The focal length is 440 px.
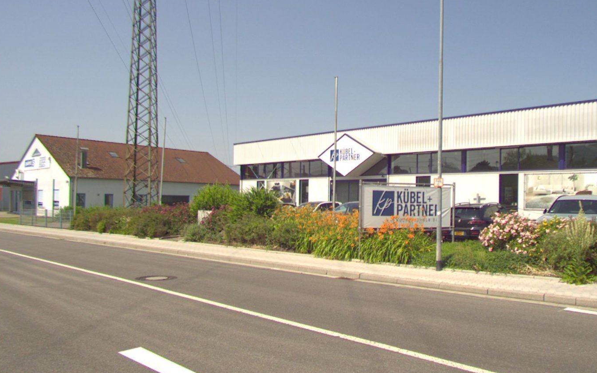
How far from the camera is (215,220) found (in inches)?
737

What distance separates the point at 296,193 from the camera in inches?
1558

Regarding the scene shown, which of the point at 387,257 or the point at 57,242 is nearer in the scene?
the point at 387,257

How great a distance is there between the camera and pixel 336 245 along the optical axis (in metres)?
12.6

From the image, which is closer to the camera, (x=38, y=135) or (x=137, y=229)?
(x=137, y=229)

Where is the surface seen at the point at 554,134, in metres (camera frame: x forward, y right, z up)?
(23.60, 14.44, 2.87)

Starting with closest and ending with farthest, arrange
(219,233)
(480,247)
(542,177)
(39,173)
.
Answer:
(480,247), (219,233), (542,177), (39,173)

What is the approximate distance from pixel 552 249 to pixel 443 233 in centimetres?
392

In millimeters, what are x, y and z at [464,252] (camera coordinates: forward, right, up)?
(10477, 4085, -1571)

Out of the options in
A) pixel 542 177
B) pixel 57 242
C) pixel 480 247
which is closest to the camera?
pixel 480 247

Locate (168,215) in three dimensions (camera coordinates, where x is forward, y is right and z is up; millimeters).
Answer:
(21608, -6123, -1332)

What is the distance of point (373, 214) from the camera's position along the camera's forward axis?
1220 cm

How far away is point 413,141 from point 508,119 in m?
6.65

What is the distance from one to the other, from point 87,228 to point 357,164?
17921mm

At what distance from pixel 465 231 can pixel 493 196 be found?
587 inches

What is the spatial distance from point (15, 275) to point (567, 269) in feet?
38.5

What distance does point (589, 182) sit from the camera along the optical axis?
22651 millimetres

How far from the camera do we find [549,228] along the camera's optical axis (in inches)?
387

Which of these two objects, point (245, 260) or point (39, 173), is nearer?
point (245, 260)

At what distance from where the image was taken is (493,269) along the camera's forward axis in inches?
374

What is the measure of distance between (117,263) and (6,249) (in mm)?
6211

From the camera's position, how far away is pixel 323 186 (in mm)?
37152

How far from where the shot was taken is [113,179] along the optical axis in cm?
4663
